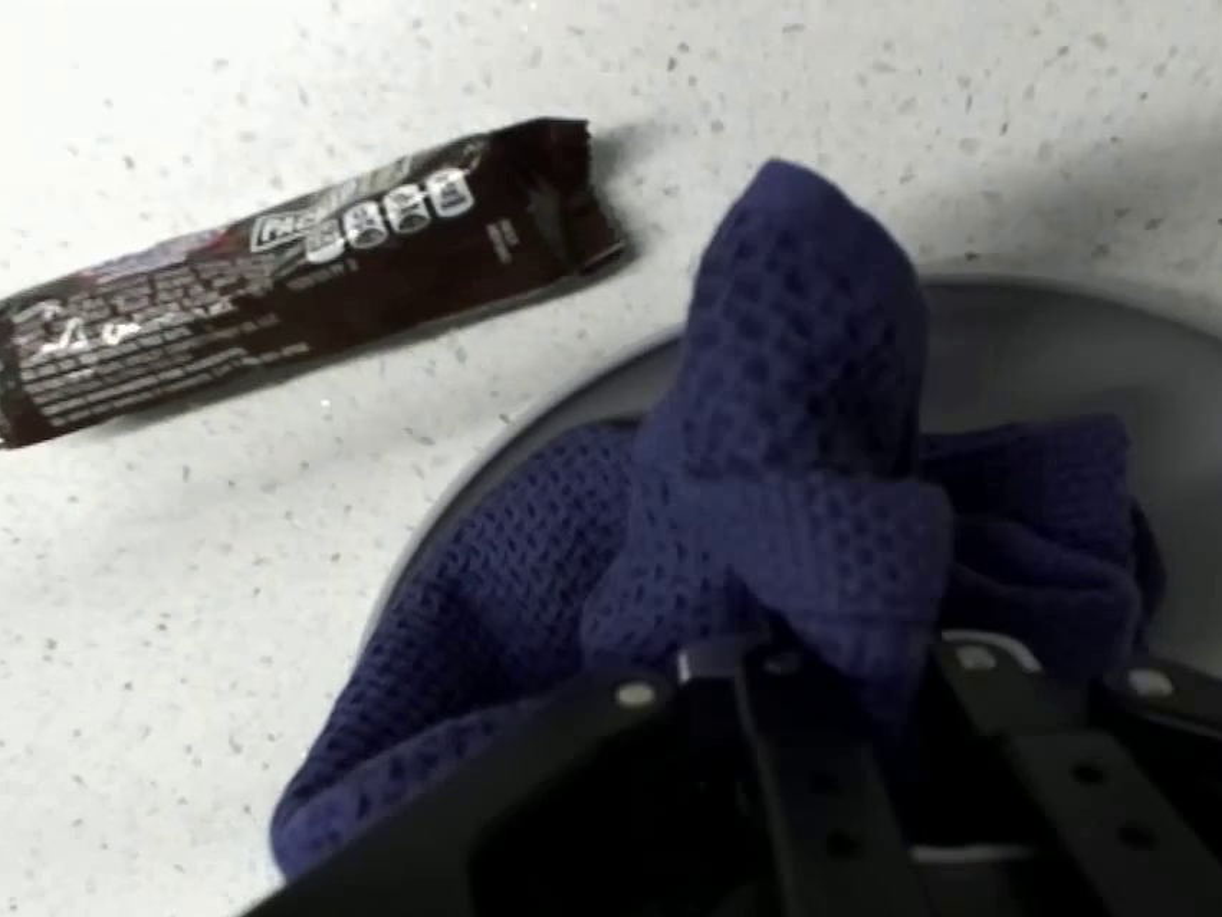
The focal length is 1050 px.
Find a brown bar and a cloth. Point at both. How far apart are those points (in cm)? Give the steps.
Brown bar: at (463, 227), depth ≈ 19.3 cm
Cloth: at (775, 505), depth ≈ 12.8 cm
Difference across the image ≈ 7.0 cm
Depth difference = 19.3 - 12.8 = 6.5 cm
Distance = √(difference across the image² + depth difference²) = √(7.0² + 6.5²) = 9.6 cm
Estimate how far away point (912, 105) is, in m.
0.203
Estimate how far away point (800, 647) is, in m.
0.127
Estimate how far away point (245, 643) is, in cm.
26.2
